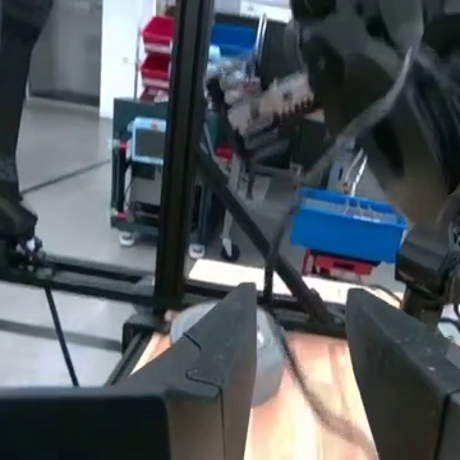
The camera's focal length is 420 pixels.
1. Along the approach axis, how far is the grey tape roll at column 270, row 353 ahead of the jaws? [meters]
0.275
